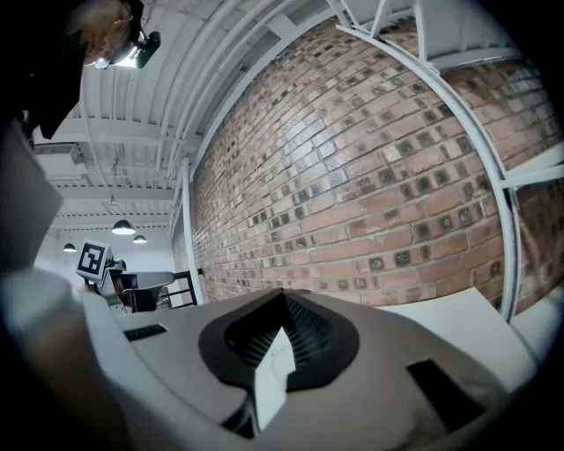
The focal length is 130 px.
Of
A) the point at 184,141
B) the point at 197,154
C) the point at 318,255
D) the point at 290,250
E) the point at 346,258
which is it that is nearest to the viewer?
the point at 346,258

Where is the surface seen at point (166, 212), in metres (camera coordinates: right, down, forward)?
(-3.497, -0.321, 3.235)

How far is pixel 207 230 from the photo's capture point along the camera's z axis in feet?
4.34

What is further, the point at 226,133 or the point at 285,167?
the point at 226,133

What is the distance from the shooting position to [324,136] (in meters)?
0.45

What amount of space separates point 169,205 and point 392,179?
4.30 meters

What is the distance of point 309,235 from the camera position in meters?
0.52

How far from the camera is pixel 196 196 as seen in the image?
5.450ft

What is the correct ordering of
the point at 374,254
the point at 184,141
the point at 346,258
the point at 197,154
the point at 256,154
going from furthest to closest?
the point at 197,154 > the point at 184,141 > the point at 256,154 > the point at 346,258 > the point at 374,254

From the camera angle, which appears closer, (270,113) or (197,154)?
(270,113)

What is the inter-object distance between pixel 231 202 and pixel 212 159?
683mm

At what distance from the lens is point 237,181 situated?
34.41 inches

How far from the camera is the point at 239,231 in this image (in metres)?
0.87

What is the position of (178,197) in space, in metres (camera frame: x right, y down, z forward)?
(-2.375, -0.586, 2.552)

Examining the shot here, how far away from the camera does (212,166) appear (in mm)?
1210

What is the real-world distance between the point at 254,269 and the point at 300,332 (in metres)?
0.75

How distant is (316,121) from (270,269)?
0.73 m

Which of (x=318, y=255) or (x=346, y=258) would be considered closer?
(x=346, y=258)

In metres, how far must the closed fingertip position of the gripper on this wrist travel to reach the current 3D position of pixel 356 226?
0.39

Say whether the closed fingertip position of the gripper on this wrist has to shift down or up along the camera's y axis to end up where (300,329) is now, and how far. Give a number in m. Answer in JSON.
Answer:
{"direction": "down", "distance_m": 0.019}

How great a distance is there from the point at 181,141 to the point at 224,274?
178.2cm

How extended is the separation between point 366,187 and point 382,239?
17.0 cm

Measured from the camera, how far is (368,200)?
1.218ft

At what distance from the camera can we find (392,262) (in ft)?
1.07

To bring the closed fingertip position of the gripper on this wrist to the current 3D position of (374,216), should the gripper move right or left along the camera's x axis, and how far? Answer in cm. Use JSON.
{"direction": "right", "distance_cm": 28.8}

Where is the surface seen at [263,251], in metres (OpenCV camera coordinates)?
(-0.107, 0.153, 0.708)

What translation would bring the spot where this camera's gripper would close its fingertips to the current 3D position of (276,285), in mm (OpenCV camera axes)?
(-27, 270, 543)
